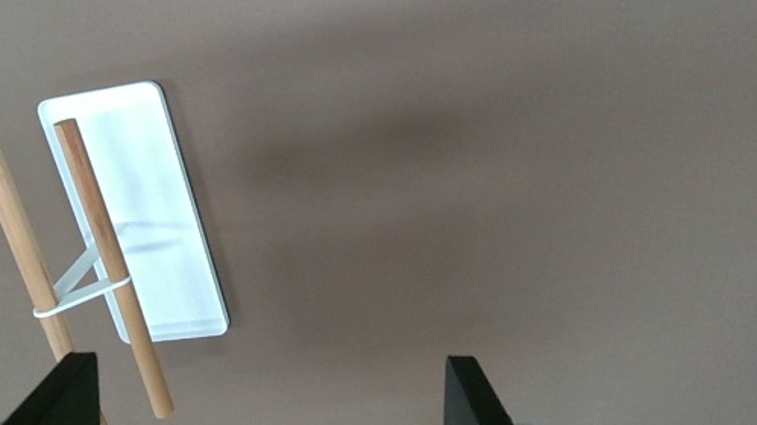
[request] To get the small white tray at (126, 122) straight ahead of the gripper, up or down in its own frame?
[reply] up
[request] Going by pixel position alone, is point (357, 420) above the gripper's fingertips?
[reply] no
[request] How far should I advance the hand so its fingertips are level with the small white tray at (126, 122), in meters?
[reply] 0.320
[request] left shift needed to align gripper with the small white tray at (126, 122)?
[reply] yes
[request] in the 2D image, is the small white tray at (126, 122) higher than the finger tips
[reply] yes
